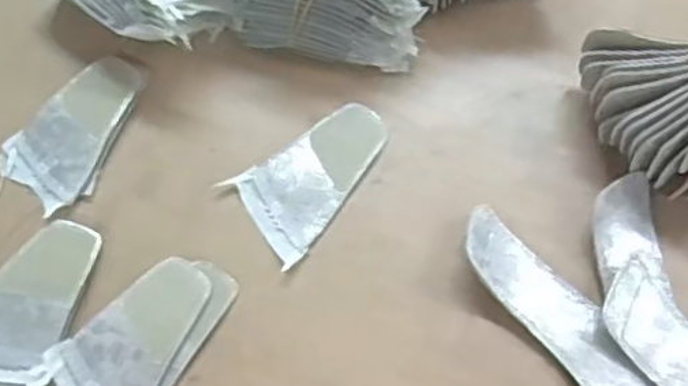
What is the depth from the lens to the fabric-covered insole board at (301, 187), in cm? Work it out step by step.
Edges: (255, 226), (386, 126)
Physical span across the view ~ 9.3 cm
Span in pixels = sqrt((386 - 255)**2 + (226 - 126)**2) = 165 px
Focal length ~ 800 px
Distance = focal length * physical span / span in pixels = 800 * 9.3 / 165 = 45.1 cm
